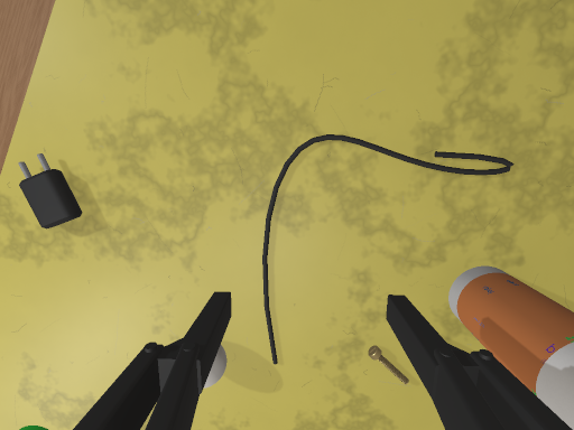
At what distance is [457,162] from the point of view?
237 mm

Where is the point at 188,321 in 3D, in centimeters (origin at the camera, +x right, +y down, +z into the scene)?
(-9.3, 10.1, 28.0)

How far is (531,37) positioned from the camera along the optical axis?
0.216 m

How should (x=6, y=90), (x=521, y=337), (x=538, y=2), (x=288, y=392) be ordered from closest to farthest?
(x=521, y=337)
(x=538, y=2)
(x=288, y=392)
(x=6, y=90)

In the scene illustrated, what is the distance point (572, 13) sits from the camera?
21.2 cm

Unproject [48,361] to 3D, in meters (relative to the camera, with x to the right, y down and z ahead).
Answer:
(-0.241, 0.148, 0.299)

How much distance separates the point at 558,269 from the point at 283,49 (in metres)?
0.289

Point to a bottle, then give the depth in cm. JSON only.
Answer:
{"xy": [520, 333], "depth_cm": 17.8}

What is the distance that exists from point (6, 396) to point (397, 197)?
443mm

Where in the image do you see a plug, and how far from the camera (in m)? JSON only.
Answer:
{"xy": [49, 195], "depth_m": 0.246}

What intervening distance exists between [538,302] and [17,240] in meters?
0.421

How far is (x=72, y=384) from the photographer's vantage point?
303 mm

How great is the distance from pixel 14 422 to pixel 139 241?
0.854ft

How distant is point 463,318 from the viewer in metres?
0.236

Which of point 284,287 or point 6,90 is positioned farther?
point 6,90

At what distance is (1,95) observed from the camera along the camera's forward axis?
3.521ft

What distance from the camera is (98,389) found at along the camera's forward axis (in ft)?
0.991

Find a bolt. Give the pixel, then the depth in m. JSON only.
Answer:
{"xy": [377, 354], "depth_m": 0.262}

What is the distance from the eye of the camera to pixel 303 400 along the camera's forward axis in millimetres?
289

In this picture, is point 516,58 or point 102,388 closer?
point 516,58
